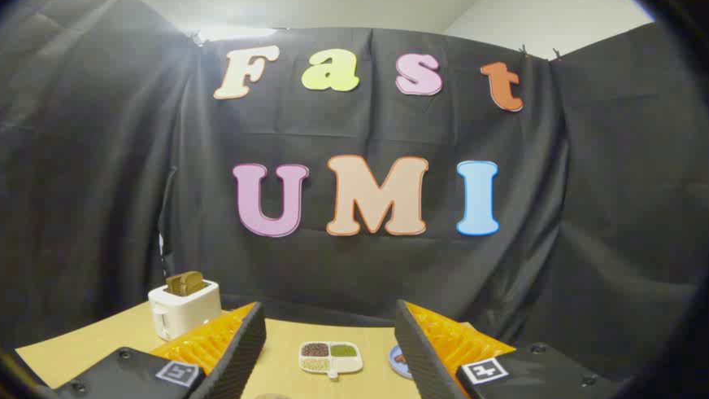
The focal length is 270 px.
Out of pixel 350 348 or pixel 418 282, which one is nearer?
pixel 350 348

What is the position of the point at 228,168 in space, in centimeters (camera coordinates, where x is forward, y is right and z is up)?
(97.7, -49.9, 14.1)

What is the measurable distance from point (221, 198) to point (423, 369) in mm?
1035

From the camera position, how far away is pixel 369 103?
0.96 m

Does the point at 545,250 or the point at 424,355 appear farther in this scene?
the point at 545,250

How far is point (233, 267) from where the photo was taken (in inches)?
36.87

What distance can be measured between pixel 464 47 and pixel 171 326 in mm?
1584

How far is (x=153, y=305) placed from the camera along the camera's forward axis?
460mm

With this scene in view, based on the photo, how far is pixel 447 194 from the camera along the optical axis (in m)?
0.90

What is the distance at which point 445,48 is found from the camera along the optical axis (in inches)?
38.54

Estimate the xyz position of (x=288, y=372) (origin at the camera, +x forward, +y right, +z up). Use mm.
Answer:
(470, -142, -451)

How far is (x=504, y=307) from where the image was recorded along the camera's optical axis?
809 mm

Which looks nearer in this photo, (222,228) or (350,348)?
(350,348)

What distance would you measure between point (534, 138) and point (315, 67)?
968mm

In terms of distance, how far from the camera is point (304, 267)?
3.010 ft

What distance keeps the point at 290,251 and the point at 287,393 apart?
597 mm

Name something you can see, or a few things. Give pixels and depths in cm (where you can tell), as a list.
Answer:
- white toaster (183, 308): 48.3 cm
- compartment dish (331, 358): 52.9 cm
- tabletop (79, 350)

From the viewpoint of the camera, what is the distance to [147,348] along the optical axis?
0.41 meters
